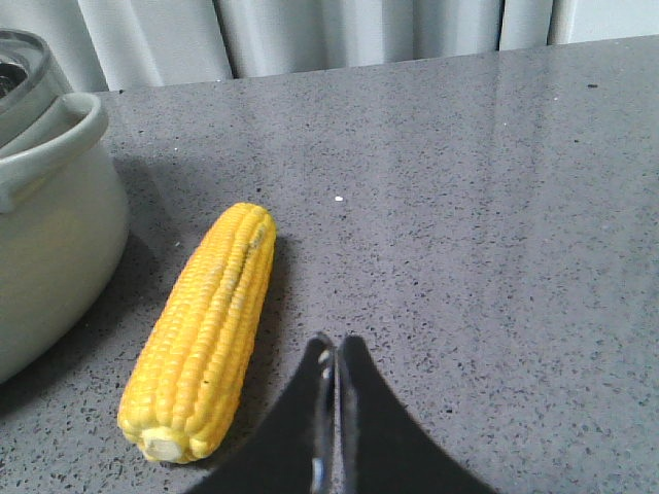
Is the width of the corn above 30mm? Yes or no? Yes
